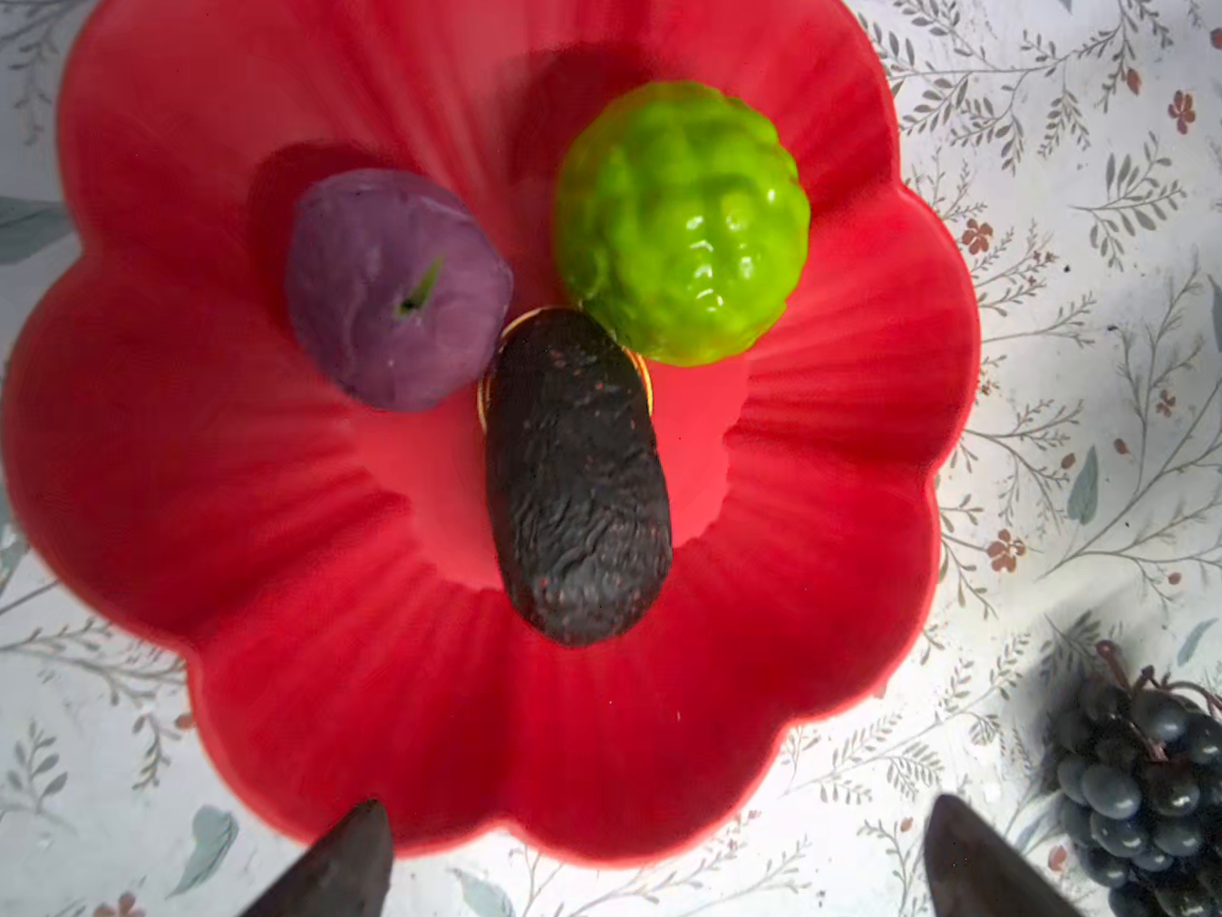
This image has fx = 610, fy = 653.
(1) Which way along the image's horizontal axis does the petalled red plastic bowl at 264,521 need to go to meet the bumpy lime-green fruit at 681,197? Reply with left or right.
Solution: Right.
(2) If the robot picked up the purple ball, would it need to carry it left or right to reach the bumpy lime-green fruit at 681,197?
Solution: Right.
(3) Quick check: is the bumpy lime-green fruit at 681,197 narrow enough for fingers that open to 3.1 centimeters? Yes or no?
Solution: No.
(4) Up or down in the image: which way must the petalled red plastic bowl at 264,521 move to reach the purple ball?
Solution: Up.
